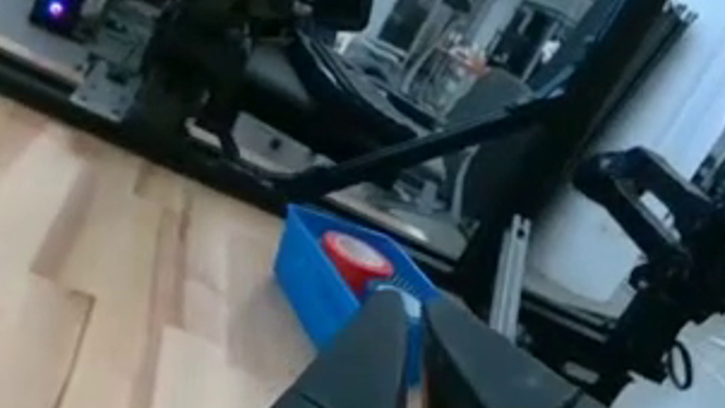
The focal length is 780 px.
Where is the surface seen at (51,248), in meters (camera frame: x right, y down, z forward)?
(-0.185, 0.026, 0.456)

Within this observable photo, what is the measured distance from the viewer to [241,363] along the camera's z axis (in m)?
0.457

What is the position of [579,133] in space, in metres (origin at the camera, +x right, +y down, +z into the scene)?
(0.233, -0.077, 0.843)

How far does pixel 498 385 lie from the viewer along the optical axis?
7.7 centimetres

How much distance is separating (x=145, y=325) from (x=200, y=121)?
34.2cm

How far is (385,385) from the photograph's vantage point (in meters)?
0.077

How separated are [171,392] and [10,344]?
8.3 centimetres

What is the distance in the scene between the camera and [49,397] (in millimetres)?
360

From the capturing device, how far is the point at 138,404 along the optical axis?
1.262 feet

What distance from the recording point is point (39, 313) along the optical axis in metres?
0.405

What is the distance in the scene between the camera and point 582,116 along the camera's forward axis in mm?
834

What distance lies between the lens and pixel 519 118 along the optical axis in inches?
32.81

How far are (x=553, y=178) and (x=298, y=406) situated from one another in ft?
2.684

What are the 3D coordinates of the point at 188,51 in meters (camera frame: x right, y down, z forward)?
(-0.156, -0.136, 0.688)

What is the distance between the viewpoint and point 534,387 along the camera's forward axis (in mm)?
76
